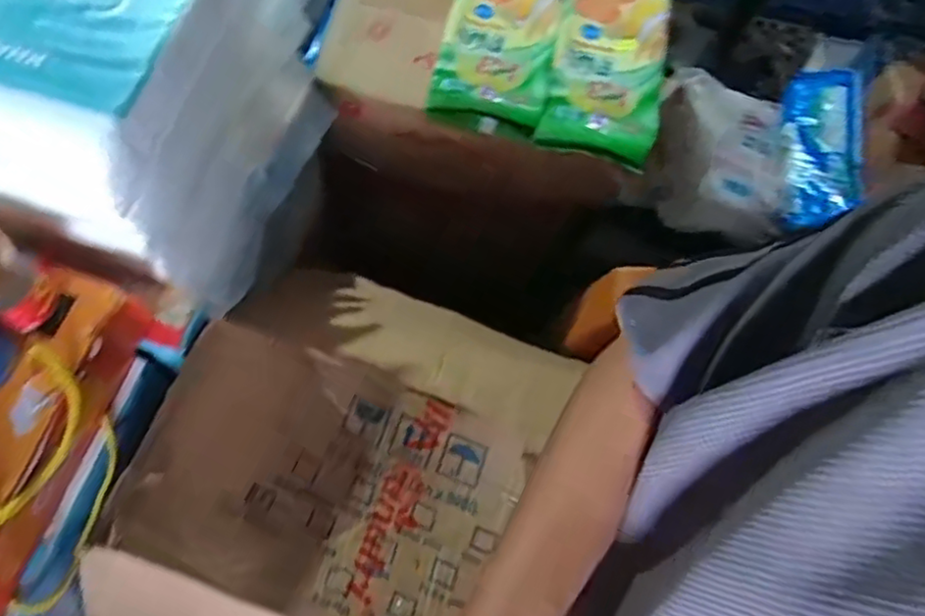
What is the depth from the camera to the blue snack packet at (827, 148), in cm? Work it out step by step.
Edge pixels: (818, 70), (818, 227)
Physical size across the view ≈ 17.8 cm
Apparent size = 227 − 70 = 157 px
Focal length ≈ 640 px
Depth = focal length × physical size / apparent size = 640 × 17.8 / 157 = 72.6 cm
